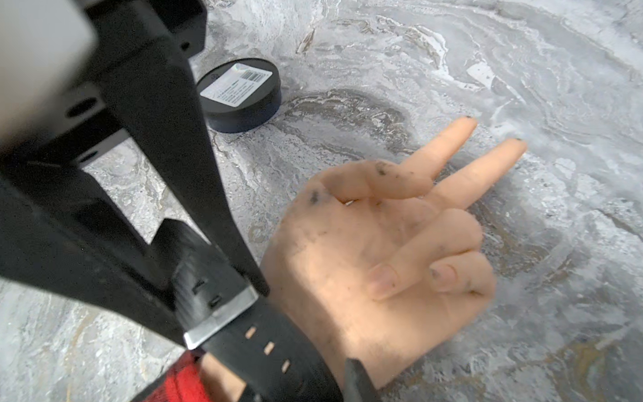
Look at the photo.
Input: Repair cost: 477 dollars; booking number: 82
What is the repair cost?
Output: 477 dollars
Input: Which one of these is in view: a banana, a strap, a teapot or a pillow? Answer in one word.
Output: Strap
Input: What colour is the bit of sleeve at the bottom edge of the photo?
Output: Red and black
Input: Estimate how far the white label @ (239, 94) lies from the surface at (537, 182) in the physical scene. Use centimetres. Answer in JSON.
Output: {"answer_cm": 23.0}
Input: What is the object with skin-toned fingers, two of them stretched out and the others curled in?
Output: It is a hand with its palm facing up.
